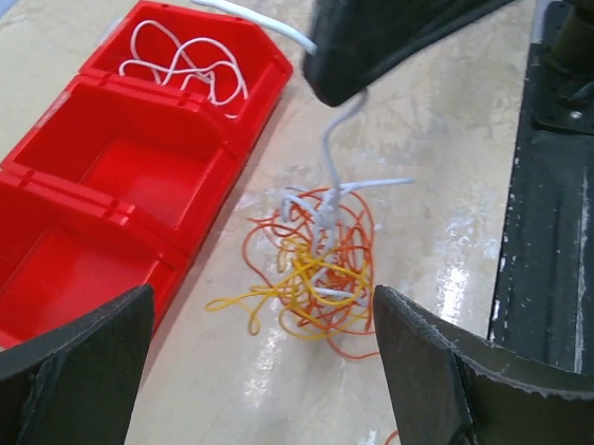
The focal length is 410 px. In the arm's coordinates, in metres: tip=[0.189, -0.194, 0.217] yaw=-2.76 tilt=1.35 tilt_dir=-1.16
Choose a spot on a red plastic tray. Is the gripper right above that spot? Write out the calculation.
Red plastic tray: at (264, 67)
Spot straight below the gripper: (300, 385)
Gap right in the image ≈ -0.029 m
Gap up in the image ≈ 0.320 m
Image right, in the arm's axes = (cos(yaw), sin(yaw)) = (cos(-2.76), sin(-2.76)) = (-0.928, -0.372)
Image up, in the arm's axes = (-sin(yaw), cos(yaw)) = (0.372, -0.928)
Move = gap right × image right + gap up × image up = -0.029 × (-0.928, -0.372) + 0.320 × (0.372, -0.928) = (0.146, -0.286) m
Target = tip + move = (0.189, -0.194) + (0.146, -0.286) = (0.335, -0.480) m
Distance to move = √(0.146² + (-0.286)²) = 0.321 m
Lined up (within 0.02 m)? 0.321 ≥ 0.02, so no
